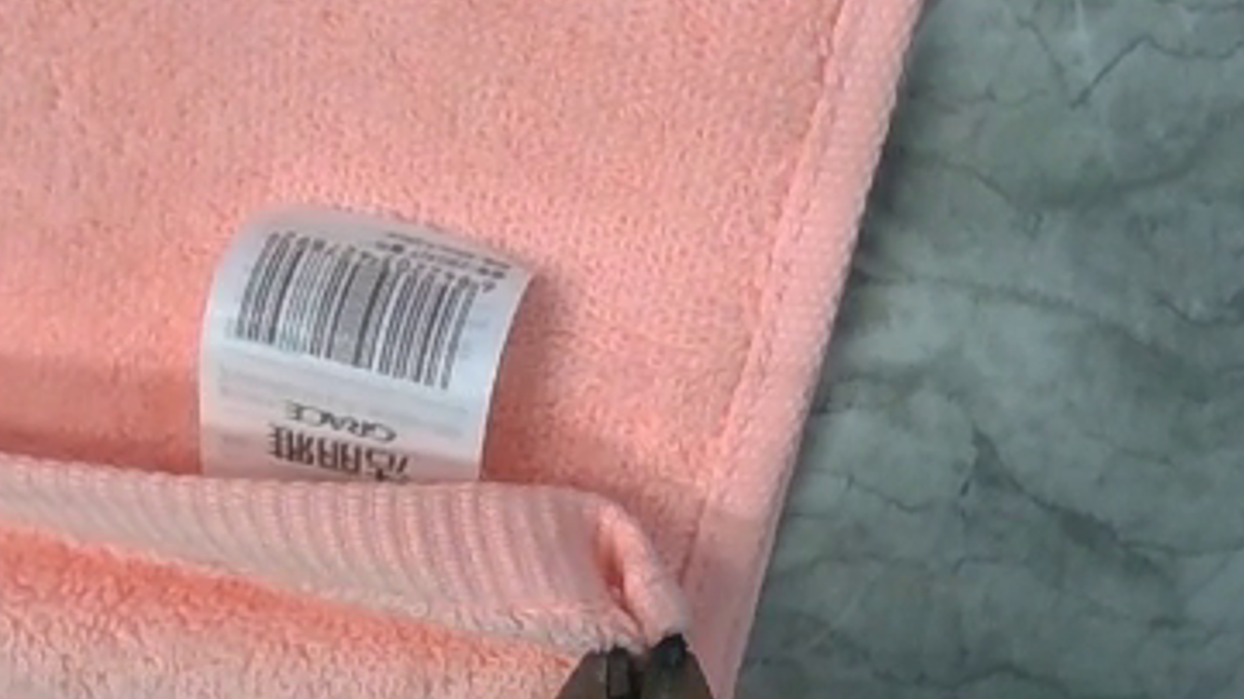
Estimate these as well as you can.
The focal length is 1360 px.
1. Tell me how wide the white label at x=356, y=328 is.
32 millimetres.
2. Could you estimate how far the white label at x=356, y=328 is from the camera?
140 millimetres.
